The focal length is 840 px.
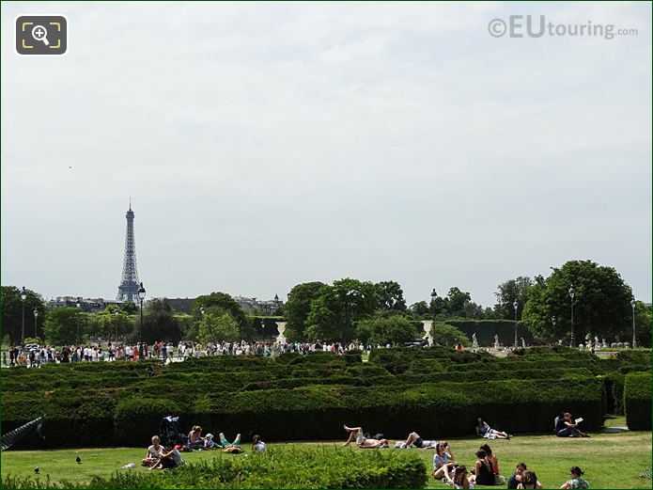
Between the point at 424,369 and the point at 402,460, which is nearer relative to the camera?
the point at 402,460

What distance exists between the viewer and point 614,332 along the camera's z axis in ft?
254

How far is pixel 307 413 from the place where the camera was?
73.3 ft

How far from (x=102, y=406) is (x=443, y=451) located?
9.74m

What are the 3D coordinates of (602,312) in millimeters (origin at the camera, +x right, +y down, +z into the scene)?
(24970, 6115, 75688)

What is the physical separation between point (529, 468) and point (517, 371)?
43.3 ft

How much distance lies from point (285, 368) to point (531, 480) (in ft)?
72.7

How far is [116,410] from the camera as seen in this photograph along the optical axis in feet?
70.9

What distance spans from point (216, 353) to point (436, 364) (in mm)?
30424

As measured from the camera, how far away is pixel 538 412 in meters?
23.6

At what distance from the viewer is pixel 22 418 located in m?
21.4

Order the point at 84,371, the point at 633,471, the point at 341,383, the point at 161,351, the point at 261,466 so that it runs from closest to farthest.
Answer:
the point at 261,466 < the point at 633,471 < the point at 341,383 < the point at 84,371 < the point at 161,351

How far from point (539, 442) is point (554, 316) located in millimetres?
57194

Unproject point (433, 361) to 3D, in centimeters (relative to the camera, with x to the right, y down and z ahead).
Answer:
(479, 520, 3741)

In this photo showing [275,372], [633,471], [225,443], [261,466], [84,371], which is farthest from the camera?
[84,371]

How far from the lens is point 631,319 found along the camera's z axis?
256ft

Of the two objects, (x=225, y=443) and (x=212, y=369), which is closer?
(x=225, y=443)

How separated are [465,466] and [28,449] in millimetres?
10960

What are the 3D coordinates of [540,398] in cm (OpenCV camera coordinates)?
(606, 434, 2370)

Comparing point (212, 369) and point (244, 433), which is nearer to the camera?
point (244, 433)

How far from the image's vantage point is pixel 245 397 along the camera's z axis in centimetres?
2280

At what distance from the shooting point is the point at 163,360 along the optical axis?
49875 millimetres

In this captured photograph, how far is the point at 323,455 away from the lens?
14.2 m
